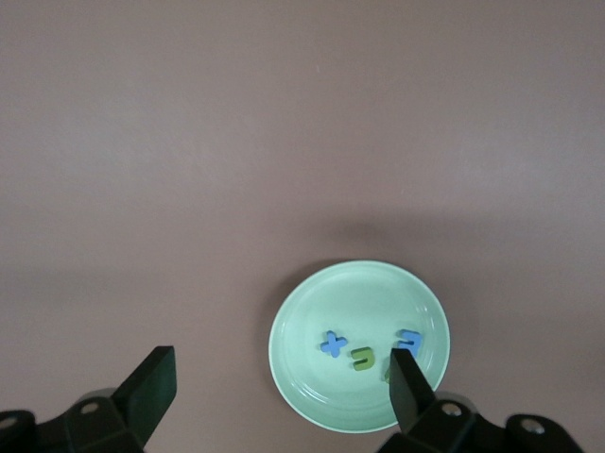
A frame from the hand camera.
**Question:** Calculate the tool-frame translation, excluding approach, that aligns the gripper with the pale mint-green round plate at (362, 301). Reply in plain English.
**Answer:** The gripper should go 75 mm right and 41 mm down.

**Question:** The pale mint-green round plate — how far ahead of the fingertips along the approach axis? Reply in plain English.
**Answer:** Around 251 mm to go.

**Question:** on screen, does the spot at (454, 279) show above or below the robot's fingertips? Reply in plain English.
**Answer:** In the image, the spot at (454, 279) is above the robot's fingertips.

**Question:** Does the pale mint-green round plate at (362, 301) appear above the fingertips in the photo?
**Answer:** Yes.

